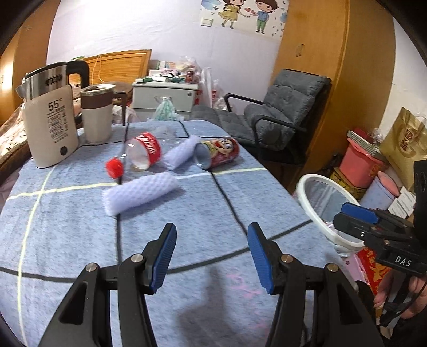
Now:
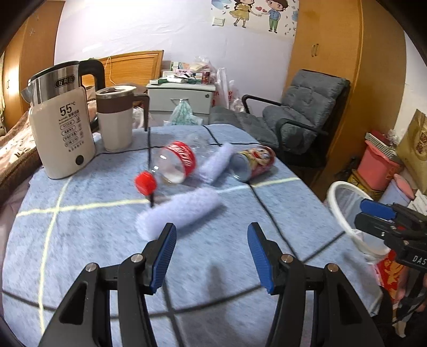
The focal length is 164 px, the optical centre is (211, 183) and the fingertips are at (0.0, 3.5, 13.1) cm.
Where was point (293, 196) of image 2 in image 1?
[256, 184]
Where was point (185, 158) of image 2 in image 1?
[150, 147]
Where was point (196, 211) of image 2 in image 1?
[153, 191]
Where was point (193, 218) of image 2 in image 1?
[149, 197]
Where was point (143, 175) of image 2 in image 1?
[112, 161]
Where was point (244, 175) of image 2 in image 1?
[206, 163]
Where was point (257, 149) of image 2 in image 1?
[221, 140]
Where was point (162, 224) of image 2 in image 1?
[123, 201]
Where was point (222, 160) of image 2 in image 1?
[186, 149]
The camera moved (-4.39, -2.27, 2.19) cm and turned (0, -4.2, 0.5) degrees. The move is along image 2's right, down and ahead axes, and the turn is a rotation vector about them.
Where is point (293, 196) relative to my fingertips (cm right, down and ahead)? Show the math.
Same point in image 1: (256, 184)
Lens distortion: too large to triangulate
Estimated depth ~ 27.2 cm
Right of the camera ~ 15.1 cm
Down from the camera ~ 2.3 cm
Offset = (right, down, depth) - fingertips = (15.1, 2.3, 27.2) - (0.0, 3.5, 13.1) = (15.1, -1.2, 14.1) cm
Would the fingertips close on that exact spot? no
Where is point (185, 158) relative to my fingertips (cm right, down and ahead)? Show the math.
Same point in image 1: (150, 147)
Lens distortion: too large to triangulate
Estimated depth ~ 23.6 cm
Right of the camera = (x - centre x) * depth / focal length = (185 - 211) * 23.6 / 164 = -3.7 cm
Down from the camera = (y - centre y) * depth / focal length = (158 - 183) * 23.6 / 164 = -3.6 cm
Offset = (right, down, depth) - fingertips = (-3.7, -3.6, 23.6) - (0.0, 3.5, 13.1) = (-3.7, -7.1, 10.5) cm
Would the fingertips close on that exact spot? no
